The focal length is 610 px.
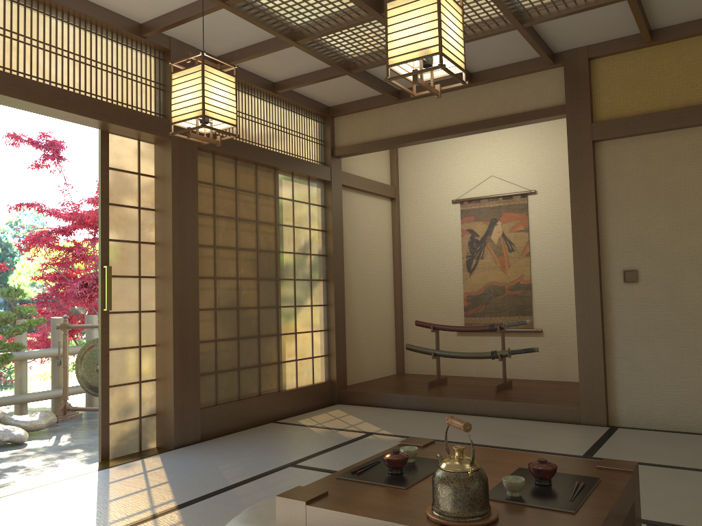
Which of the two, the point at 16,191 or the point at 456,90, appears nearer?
the point at 456,90

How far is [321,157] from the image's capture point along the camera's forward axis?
618 centimetres

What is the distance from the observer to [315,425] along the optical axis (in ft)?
16.3

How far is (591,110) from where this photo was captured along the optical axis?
15.9 ft

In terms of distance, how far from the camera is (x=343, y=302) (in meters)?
6.21

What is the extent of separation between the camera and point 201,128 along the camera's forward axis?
3.01 metres

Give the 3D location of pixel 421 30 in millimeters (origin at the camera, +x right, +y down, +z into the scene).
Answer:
(251, -824, 2152)

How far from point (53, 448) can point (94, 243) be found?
3342mm

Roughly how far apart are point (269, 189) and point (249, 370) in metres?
1.61

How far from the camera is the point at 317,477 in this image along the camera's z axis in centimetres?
349

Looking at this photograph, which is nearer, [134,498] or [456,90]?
[134,498]

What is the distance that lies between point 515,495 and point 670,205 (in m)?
3.35

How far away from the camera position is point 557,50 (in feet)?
16.1

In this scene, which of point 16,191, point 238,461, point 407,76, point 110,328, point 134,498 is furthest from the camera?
point 16,191

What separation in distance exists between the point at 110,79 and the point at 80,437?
3.06 m

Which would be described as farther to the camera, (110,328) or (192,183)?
(192,183)

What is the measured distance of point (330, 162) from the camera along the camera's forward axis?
616 cm

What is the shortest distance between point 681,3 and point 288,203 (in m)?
3.45

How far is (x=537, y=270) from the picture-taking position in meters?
6.41

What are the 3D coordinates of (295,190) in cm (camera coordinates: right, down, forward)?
(-53, -70, 579)

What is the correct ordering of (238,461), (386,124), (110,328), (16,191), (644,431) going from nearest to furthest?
(238,461)
(110,328)
(644,431)
(386,124)
(16,191)

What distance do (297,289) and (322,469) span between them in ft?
7.61

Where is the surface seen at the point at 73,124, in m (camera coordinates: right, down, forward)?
(-4.68, -2.34, 10.26)
